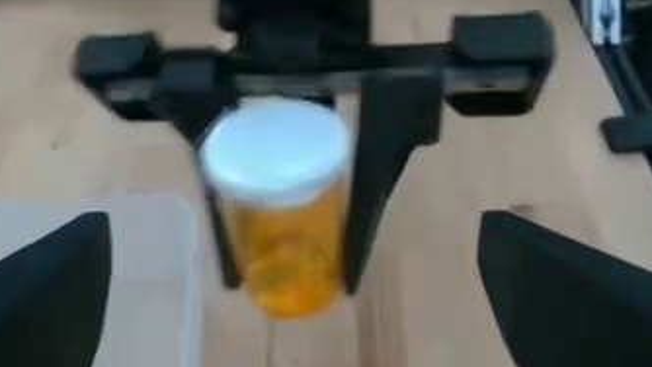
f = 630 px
**Question:** Give the along-axis distance from the fingertip plane to the amber pill bottle at <278, 147>.
[A] 152 mm
[B] 82 mm
**Answer:** [B] 82 mm

**Question:** Does the ray from the fingers go within 31 mm of the amber pill bottle at <278, 147>?
[A] Yes
[B] No
**Answer:** [A] Yes

